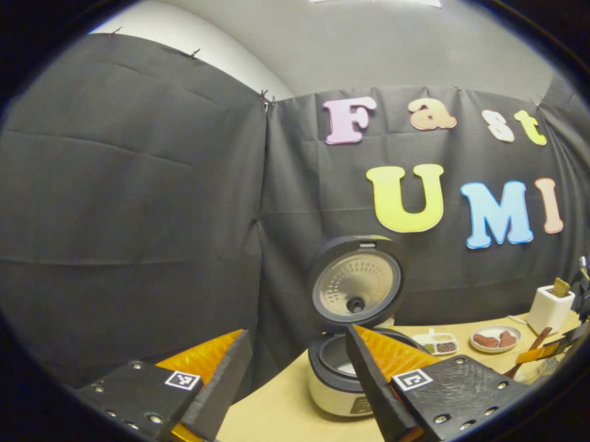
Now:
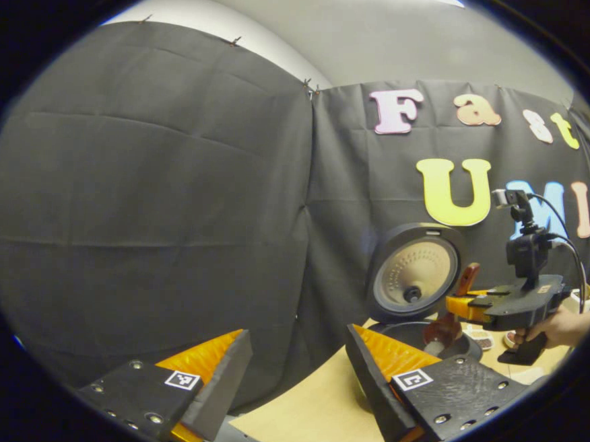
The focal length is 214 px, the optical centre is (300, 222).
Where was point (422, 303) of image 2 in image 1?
[369, 312]
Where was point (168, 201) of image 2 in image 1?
[122, 220]
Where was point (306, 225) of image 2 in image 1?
[259, 238]
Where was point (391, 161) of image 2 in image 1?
[342, 171]
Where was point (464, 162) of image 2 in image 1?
[415, 168]
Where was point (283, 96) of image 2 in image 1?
[238, 109]
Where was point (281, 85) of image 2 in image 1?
[236, 98]
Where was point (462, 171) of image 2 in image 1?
[413, 177]
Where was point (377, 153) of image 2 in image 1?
[327, 164]
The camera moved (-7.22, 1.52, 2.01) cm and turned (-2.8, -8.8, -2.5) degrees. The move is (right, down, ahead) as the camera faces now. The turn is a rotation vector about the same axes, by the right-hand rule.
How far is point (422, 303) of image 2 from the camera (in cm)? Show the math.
Match in image 1: (369, 312)
Lens distortion: too large to triangulate
Depth by eye: about 43.3 cm
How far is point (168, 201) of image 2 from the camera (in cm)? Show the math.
Match in image 1: (122, 220)
Lens distortion: too large to triangulate
Depth by eye: about 55.2 cm
